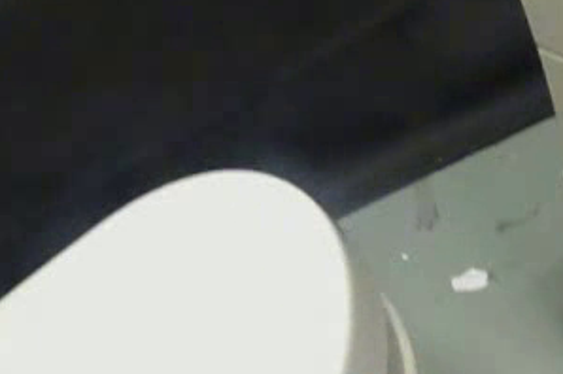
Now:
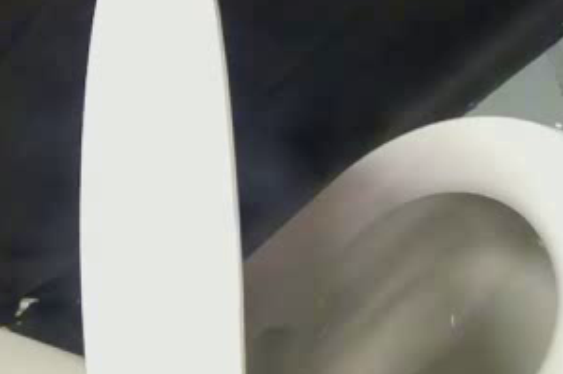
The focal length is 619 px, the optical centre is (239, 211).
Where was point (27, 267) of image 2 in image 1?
out of view
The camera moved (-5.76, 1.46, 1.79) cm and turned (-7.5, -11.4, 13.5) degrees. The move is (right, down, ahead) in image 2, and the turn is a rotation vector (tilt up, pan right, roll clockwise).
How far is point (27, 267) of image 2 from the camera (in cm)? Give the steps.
Same point in image 1: out of view, so can't triangulate
Depth by eye ~ 124.4 cm
